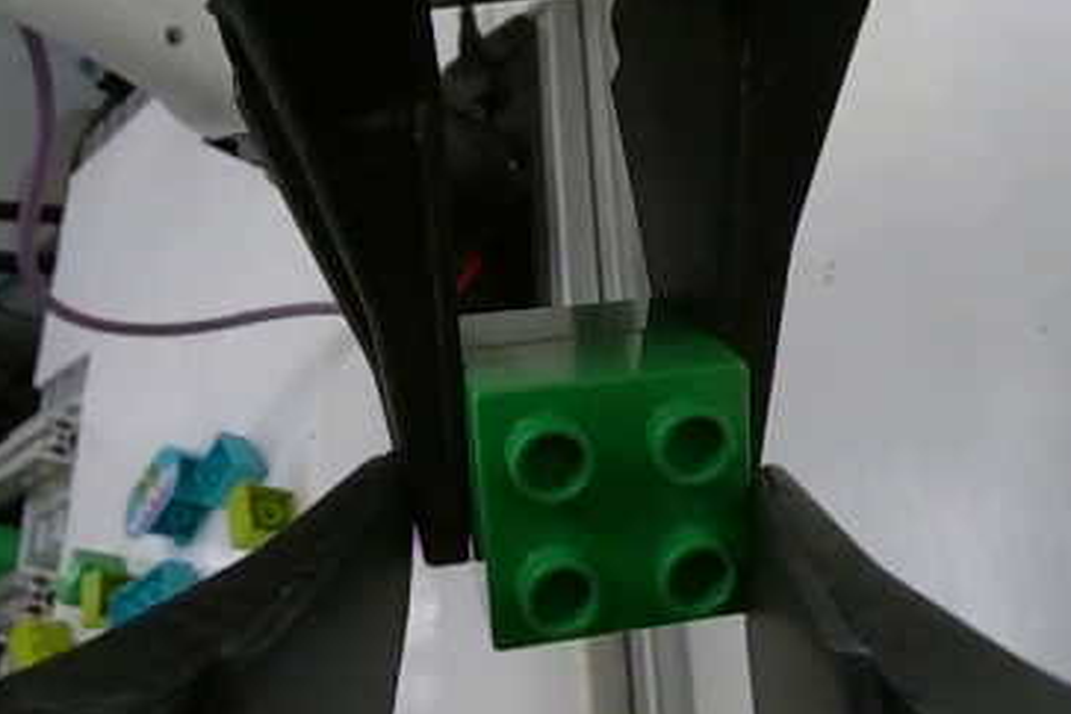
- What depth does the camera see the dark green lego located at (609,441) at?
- 12.9 centimeters
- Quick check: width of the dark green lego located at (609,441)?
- 3.1 centimeters
